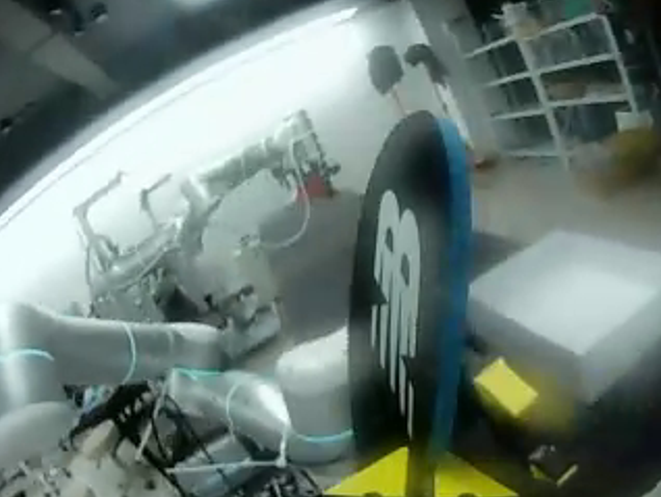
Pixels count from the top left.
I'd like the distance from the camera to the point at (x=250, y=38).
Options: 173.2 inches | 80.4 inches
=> 173.2 inches
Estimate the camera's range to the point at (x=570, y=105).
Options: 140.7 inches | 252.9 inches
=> 140.7 inches
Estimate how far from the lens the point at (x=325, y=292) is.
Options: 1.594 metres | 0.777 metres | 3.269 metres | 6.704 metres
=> 1.594 metres
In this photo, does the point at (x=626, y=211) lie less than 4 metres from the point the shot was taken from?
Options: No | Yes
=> Yes
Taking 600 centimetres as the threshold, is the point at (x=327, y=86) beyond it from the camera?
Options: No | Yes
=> No
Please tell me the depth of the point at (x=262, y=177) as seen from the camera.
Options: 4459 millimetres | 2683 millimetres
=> 4459 millimetres
